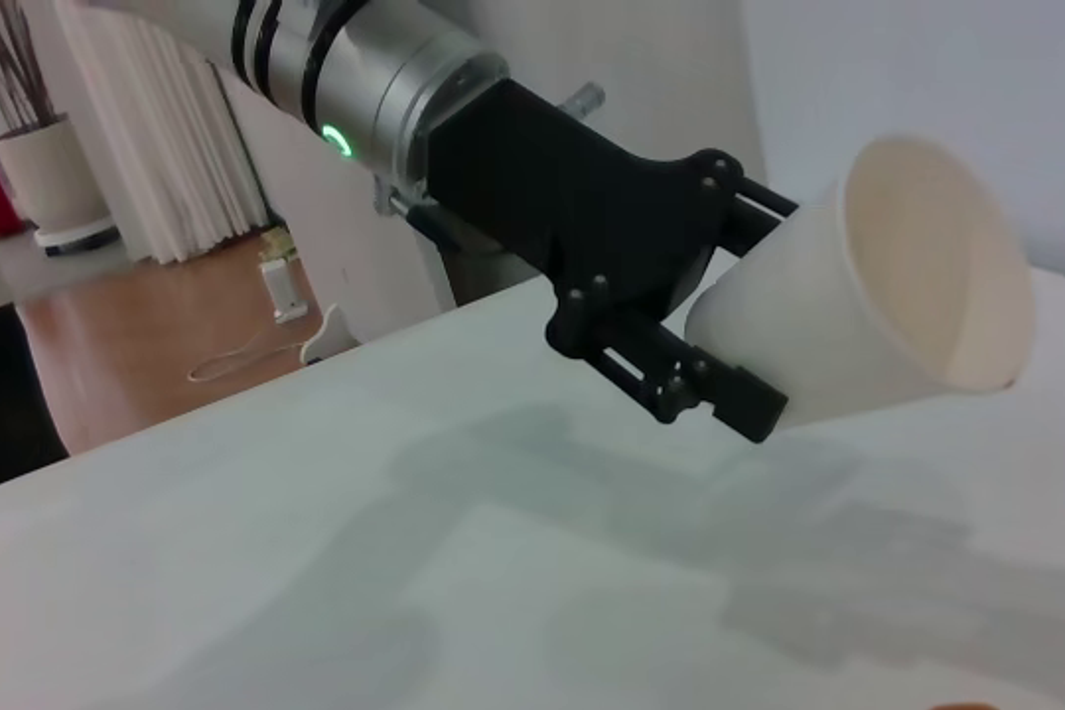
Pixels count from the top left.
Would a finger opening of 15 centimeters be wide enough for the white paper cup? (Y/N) Y.
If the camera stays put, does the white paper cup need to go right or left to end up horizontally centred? left
